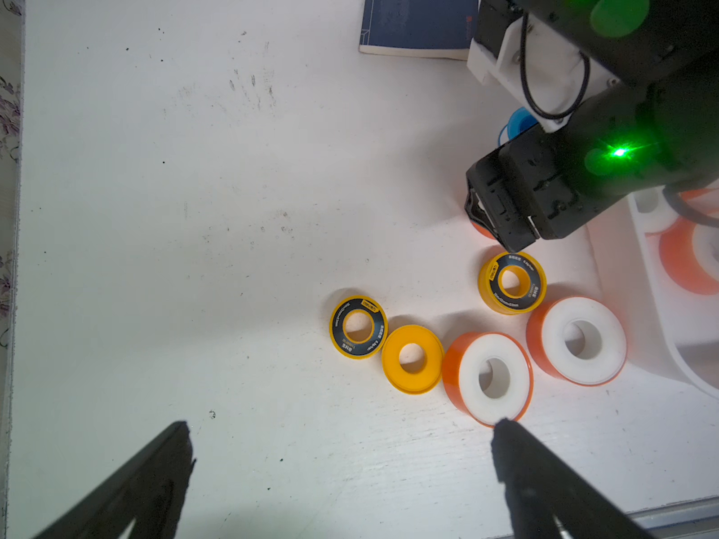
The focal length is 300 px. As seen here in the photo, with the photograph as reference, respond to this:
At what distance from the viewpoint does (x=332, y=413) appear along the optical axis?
280 millimetres

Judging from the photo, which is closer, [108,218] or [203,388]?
[203,388]

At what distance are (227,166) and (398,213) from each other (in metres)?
0.192

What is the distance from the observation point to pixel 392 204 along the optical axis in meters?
0.314

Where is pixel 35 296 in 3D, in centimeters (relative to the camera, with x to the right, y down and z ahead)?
(-33.8, 2.6, 30.5)

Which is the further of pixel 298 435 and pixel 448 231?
pixel 448 231

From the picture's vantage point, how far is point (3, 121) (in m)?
0.381

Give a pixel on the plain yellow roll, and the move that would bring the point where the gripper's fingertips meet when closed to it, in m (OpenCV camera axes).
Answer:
(411, 373), offset (0.048, 0.037, 0.175)

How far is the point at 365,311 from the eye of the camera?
0.278 meters

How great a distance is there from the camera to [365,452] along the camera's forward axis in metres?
0.274

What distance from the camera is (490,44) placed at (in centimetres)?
20.2

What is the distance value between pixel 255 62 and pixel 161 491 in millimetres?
396

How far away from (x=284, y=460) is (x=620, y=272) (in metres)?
0.335

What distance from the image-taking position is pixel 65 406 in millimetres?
286

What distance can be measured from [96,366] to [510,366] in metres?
0.388

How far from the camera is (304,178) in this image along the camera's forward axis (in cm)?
32.1

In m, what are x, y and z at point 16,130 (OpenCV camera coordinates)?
(-0.467, -0.177, 0.394)

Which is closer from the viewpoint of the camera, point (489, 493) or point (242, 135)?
point (489, 493)
